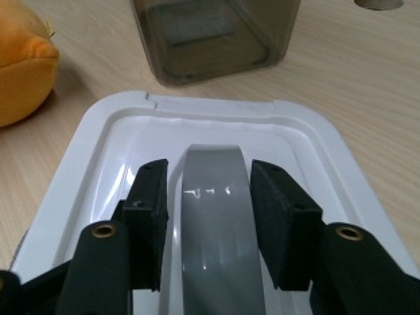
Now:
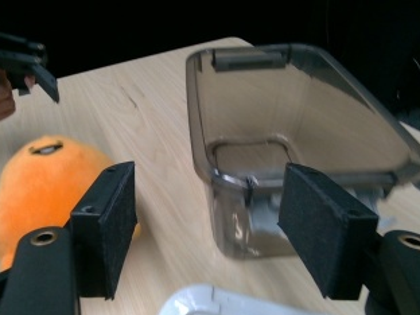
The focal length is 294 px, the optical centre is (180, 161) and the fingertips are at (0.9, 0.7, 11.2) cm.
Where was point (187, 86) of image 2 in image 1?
out of view
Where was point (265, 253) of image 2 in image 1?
[208, 73]
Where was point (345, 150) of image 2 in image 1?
out of view
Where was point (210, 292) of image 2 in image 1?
[144, 95]
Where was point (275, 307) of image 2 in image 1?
[217, 101]
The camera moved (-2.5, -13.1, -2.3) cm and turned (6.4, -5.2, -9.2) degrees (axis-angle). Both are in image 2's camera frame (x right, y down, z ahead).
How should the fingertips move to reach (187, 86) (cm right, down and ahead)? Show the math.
Same point in image 1: out of view, so can't triangulate
Estimated depth ≈ 29.7 cm
Right of the camera = (x − centre x) × depth ÷ focal length = (187 − 180) × 29.7 ÷ 294 = 0.7 cm
Down from the camera = (y − centre y) × depth ÷ focal length = (86 − 161) × 29.7 ÷ 294 = -7.6 cm
From the fingertips = (right, down, depth) − fingertips = (0.7, -7.6, 29.7) − (0.9, 0.7, 11.2) = (-0.2, -8.3, 18.5) cm
Would closing now pinch that exact spot? no
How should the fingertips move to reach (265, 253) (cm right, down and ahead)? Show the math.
Same point in image 1: (208, 73)
Lens distortion: small
With the camera's turn undone = (208, 73) rotated by (-6.4, 5.2, 9.2) degrees = (245, 114)
Disparity in y = 114 − 253 = -139 px
Pixels from centre = 114 − 161 = -47 px
Depth = (focal length × move down − pixels from centre × move ahead) ÷ disparity = (294 × (-13.1) − (-47) × (-2.3)) ÷ (-139) = (-3851.4 − 108.1) ÷ (-139) = -3959.5 ÷ (-139) = 28.5 cm
Right of the camera ≈ 8.4 cm
Down from the camera ≈ 9.0 cm
From the fingertips = (right, down, depth) − fingertips = (8.4, 9.0, 28.5) − (0.9, 0.7, 11.2) = (7.5, 8.3, 17.3) cm
Would closing now pinch that exact spot? no
